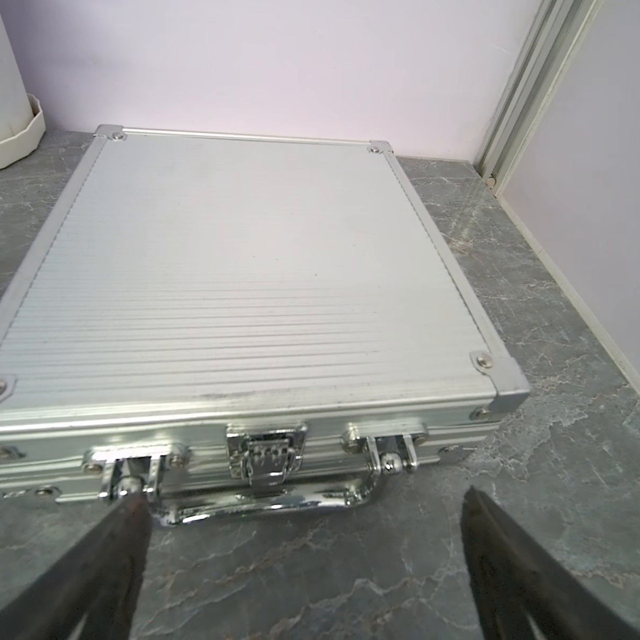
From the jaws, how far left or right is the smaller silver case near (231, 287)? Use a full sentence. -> The lateral shift required before the jaws line up with the smaller silver case near (231, 287) is 3.3 centimeters left.
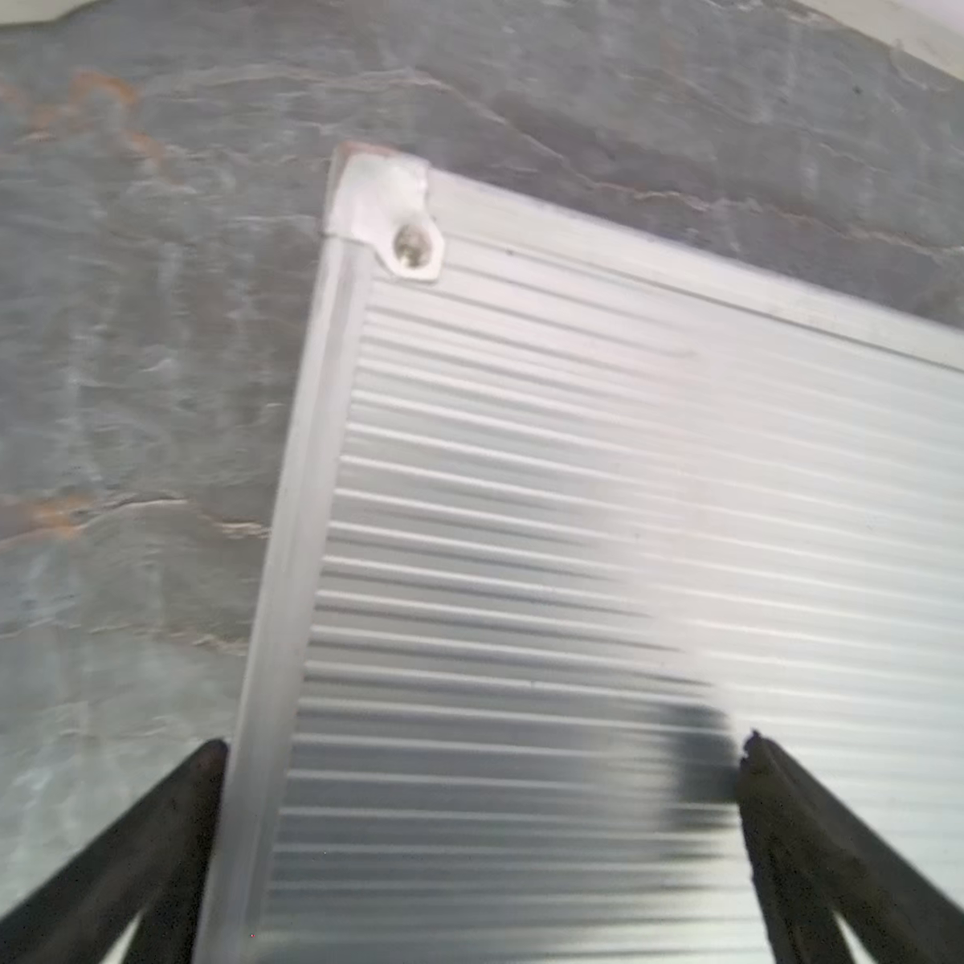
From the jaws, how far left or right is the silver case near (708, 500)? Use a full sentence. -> The lateral shift required before the jaws line up with the silver case near (708, 500) is 3.8 centimeters right.
